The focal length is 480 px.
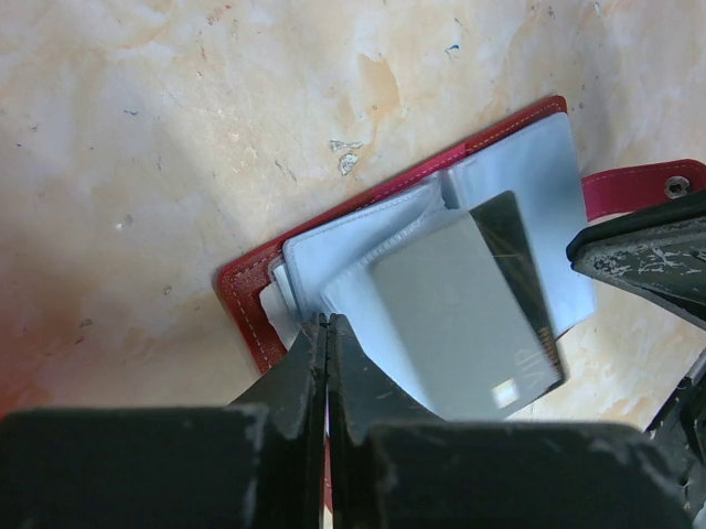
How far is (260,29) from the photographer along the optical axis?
0.428 ft

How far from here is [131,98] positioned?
116 mm

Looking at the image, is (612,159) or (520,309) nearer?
(520,309)

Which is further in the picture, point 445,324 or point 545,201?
point 545,201

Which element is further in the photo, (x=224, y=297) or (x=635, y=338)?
(x=635, y=338)

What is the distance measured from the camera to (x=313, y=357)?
10.7 cm

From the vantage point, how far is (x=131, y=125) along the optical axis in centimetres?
11.8

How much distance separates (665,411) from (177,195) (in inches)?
13.24

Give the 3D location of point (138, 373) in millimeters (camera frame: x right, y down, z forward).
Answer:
(-60, 31, 130)

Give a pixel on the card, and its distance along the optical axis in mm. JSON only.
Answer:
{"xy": [453, 320], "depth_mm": 166}

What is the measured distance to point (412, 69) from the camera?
160 millimetres

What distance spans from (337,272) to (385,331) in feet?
0.084

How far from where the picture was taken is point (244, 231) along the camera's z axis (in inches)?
5.48

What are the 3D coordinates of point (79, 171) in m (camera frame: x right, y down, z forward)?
(-0.067, -0.023, 0.113)

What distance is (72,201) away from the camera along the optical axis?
113 millimetres

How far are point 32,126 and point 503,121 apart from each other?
15.8 cm

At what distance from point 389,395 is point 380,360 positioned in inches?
2.86

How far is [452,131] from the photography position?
0.574ft
